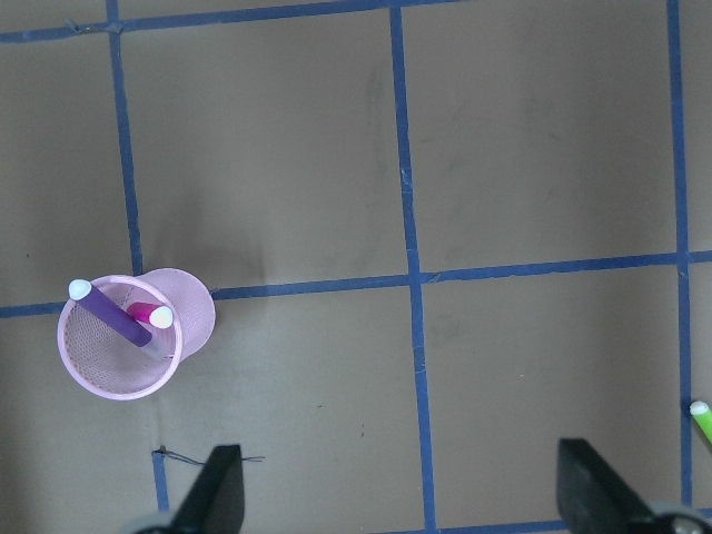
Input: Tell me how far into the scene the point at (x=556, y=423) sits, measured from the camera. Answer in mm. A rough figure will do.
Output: 470 millimetres.
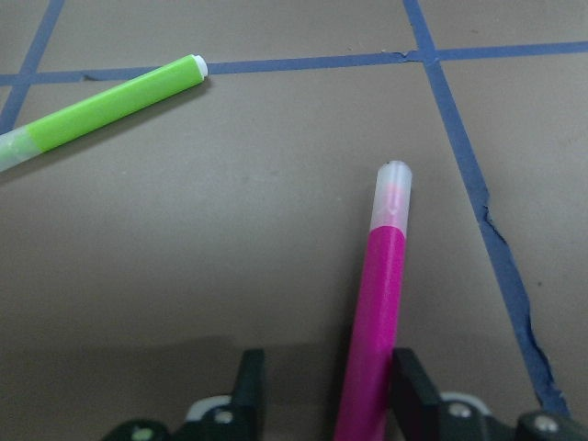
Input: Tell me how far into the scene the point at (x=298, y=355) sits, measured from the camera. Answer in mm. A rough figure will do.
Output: 162 millimetres.
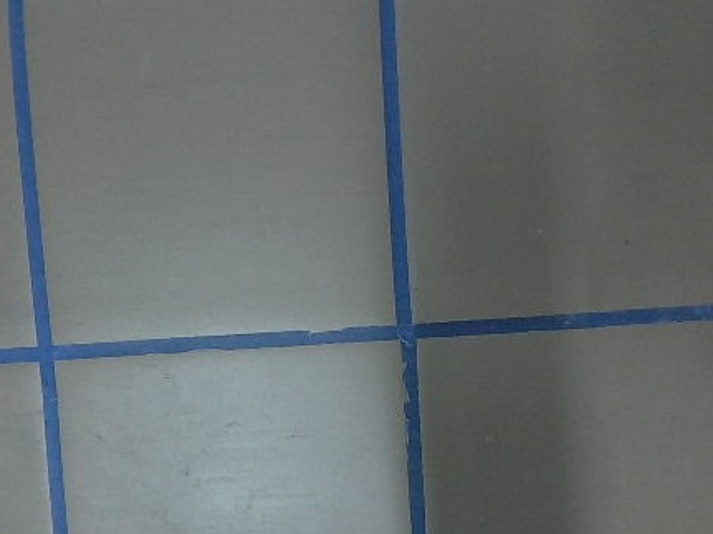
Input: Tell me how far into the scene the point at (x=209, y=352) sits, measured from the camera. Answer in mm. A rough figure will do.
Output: 504 millimetres.
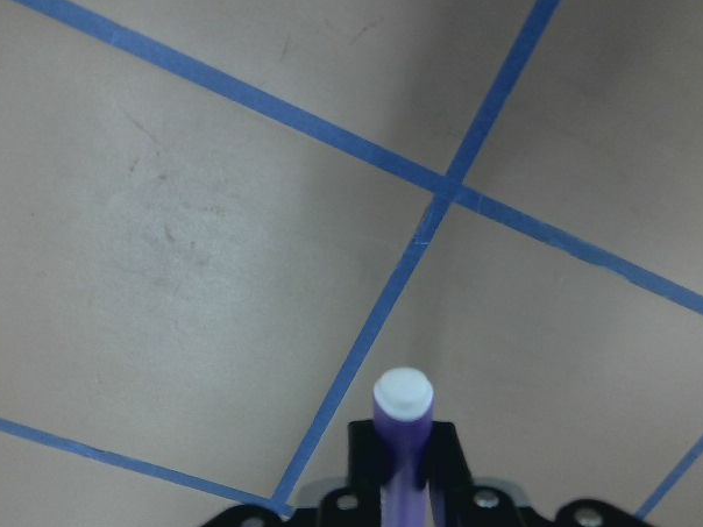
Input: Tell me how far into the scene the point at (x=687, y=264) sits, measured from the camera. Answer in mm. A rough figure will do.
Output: 300 millimetres.
